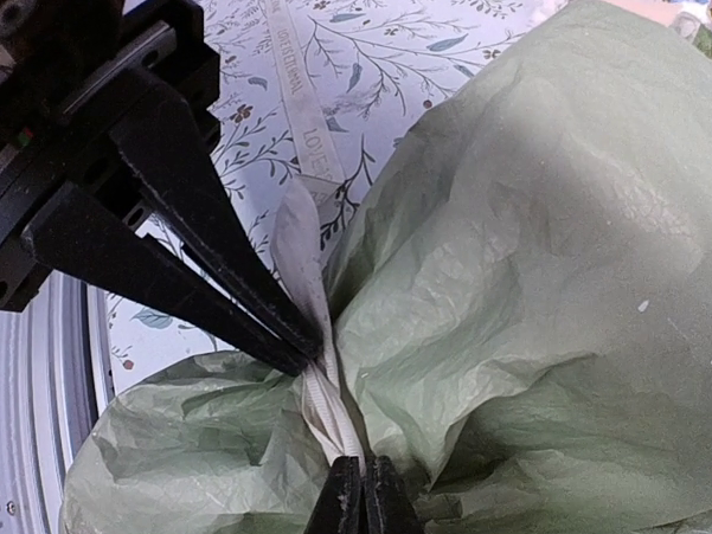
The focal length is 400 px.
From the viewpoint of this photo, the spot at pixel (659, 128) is 3.0 inches away.
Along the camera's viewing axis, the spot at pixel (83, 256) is 2.9 inches out.
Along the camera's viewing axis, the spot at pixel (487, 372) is 3.2 inches out.
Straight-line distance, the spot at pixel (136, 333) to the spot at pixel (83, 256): 6.1 inches.
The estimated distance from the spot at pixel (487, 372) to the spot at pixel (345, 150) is 6.9 inches.
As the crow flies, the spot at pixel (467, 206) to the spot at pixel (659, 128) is 2.2 inches.
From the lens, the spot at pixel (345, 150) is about 8.9 inches away.
